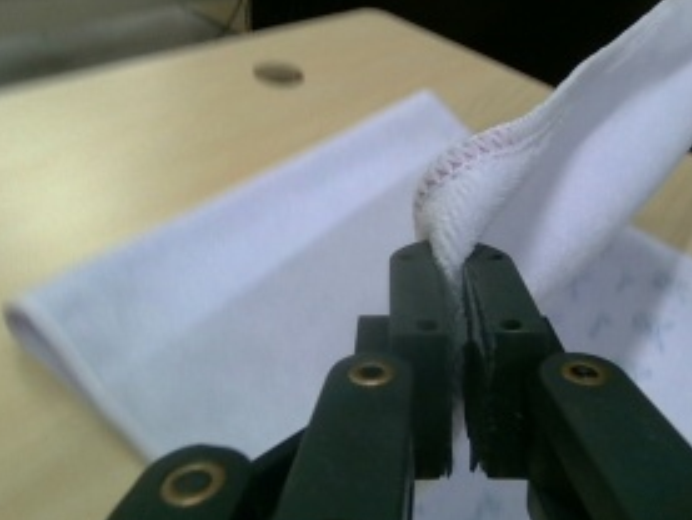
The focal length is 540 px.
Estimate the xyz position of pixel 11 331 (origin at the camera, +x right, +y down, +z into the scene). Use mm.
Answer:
(-168, 36, 289)

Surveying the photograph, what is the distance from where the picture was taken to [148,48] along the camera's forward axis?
6.307 feet

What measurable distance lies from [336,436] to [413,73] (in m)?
0.58

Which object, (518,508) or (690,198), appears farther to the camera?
(690,198)

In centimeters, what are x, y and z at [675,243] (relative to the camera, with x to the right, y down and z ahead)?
(27.2, -1.3, 42.3)

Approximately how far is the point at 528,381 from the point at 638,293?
1.117 feet

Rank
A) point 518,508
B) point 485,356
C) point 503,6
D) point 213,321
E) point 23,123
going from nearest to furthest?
point 485,356 → point 518,508 → point 213,321 → point 23,123 → point 503,6

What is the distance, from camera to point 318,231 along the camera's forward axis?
37.6 cm

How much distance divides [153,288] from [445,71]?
43.1cm

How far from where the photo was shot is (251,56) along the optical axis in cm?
55.9

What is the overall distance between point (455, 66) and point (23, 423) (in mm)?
548

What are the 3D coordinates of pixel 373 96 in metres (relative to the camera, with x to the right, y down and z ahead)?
(0.028, -0.162, 0.536)

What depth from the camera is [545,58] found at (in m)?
1.16

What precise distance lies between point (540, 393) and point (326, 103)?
0.47 metres

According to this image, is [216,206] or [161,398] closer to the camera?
[161,398]

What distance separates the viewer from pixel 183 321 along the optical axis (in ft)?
1.01

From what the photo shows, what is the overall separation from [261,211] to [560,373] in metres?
0.33

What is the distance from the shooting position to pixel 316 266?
0.35 m

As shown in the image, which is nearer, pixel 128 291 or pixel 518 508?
pixel 518 508

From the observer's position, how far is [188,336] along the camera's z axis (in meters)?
0.30

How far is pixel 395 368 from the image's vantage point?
0.07 metres

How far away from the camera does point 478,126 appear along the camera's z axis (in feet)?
1.71

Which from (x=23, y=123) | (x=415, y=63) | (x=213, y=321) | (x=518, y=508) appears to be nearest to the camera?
(x=518, y=508)
